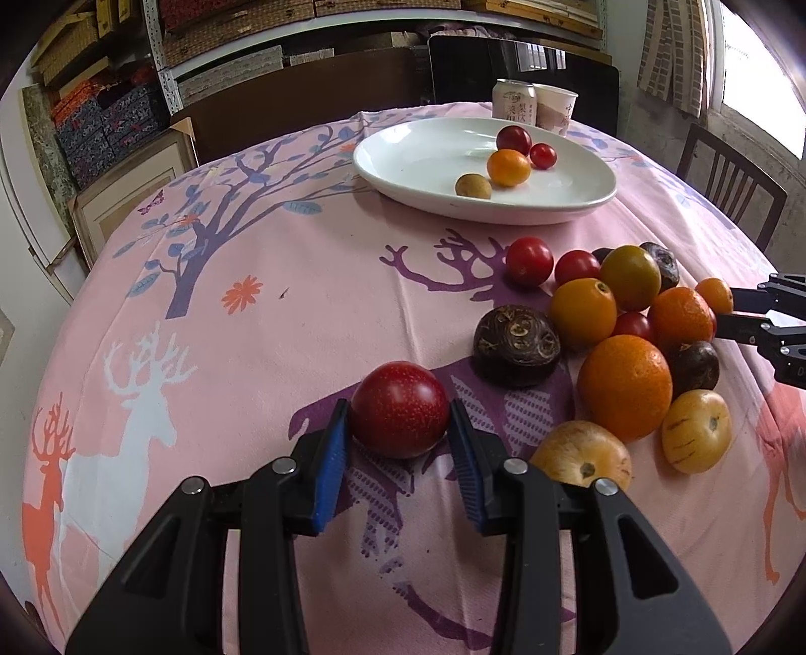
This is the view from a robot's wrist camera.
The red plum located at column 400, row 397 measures 3.6 centimetres across.
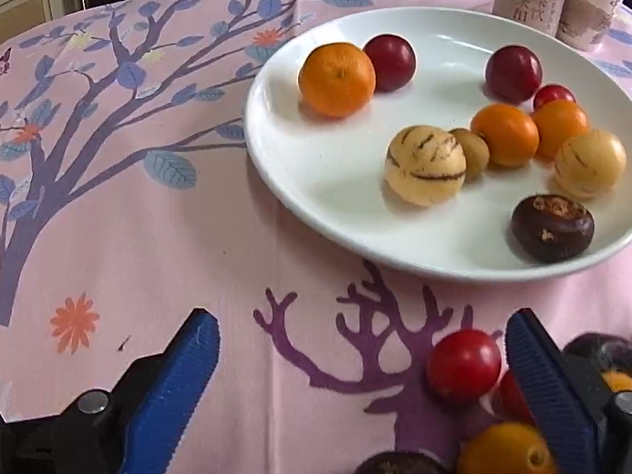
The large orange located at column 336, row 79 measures 4.9 centimetres across.
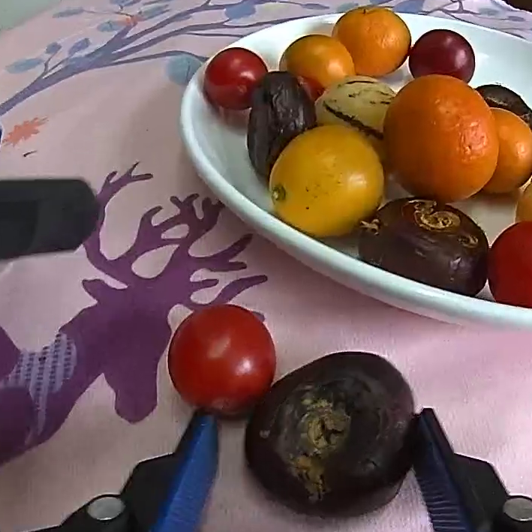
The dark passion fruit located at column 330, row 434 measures 4.2 centimetres across.
